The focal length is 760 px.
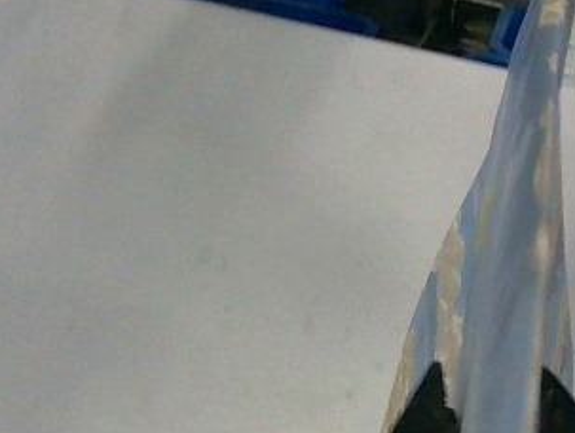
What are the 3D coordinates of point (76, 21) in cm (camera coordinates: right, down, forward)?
(-8.8, -8.3, 34.2)

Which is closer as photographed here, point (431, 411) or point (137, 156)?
point (431, 411)

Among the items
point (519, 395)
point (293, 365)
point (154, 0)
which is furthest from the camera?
point (154, 0)

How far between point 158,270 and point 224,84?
88mm

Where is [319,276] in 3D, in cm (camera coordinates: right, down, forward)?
(1.1, 2.0, 25.3)

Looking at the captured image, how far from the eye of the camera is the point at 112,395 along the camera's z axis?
236 millimetres

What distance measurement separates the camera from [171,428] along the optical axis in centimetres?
22.8

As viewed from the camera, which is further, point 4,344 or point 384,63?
point 384,63

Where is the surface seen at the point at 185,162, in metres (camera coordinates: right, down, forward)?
(-0.036, -0.020, 0.289)

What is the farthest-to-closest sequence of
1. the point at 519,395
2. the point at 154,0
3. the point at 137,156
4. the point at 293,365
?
1. the point at 154,0
2. the point at 137,156
3. the point at 293,365
4. the point at 519,395

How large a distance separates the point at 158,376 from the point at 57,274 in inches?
2.11

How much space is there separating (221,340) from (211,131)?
0.294 ft

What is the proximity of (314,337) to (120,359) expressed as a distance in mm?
59

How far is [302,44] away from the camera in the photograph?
321mm

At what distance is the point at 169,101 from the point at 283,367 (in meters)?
0.12

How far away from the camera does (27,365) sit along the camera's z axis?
24.6 cm

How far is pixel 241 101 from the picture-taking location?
305 mm

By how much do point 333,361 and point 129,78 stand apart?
0.15m

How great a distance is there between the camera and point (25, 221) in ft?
0.92

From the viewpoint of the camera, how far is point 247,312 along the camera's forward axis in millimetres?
248

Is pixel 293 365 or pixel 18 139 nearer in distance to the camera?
pixel 293 365

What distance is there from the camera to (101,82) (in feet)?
1.04

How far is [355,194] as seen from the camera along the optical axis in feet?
0.89
